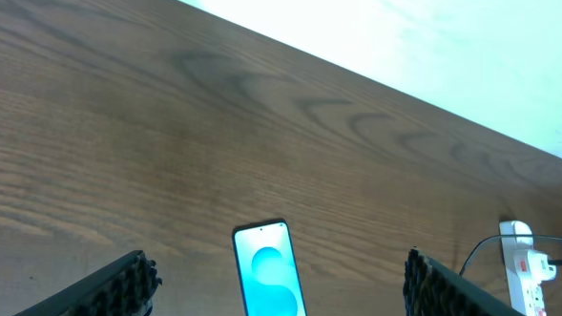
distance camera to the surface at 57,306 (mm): 62
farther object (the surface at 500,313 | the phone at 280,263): phone at 280,263
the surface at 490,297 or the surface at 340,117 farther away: surface at 340,117
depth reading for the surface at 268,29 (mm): 495
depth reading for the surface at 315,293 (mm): 405
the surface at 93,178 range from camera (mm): 345
